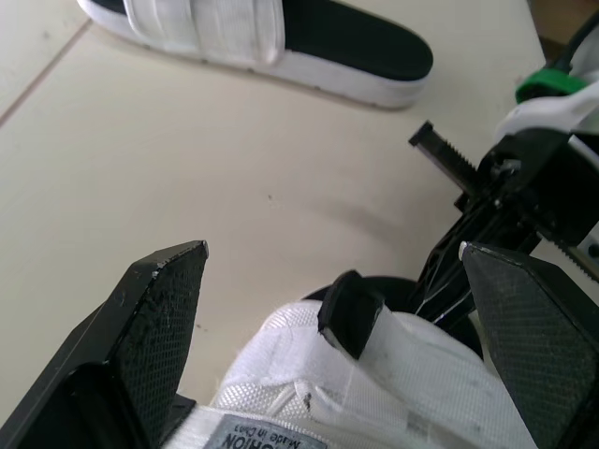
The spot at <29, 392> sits 2.2in from the camera.
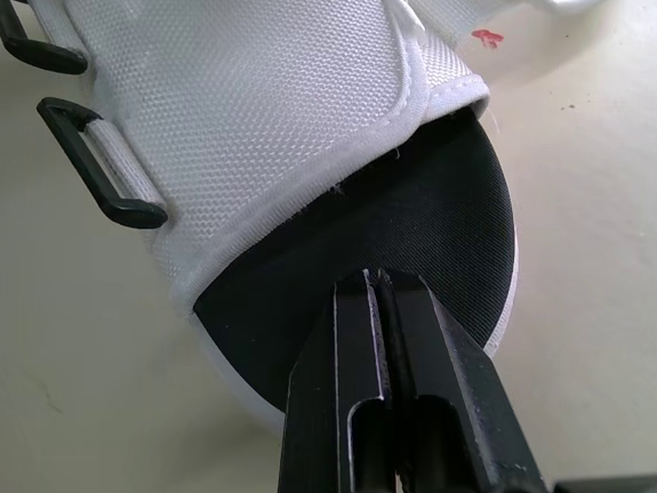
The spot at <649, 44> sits 6.5in from the camera.
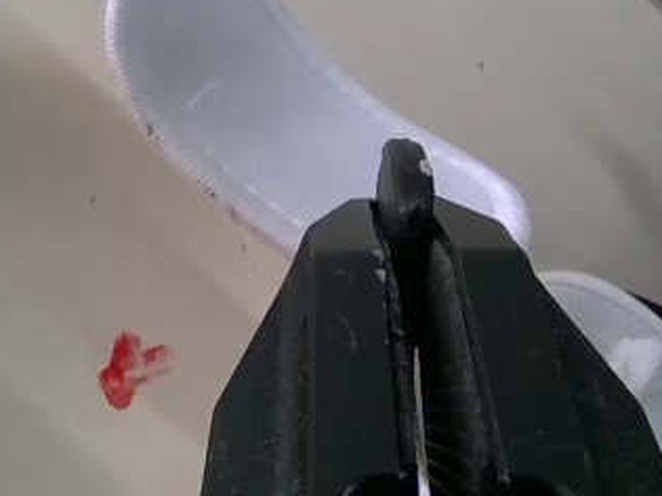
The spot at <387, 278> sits 3.0in from the camera.
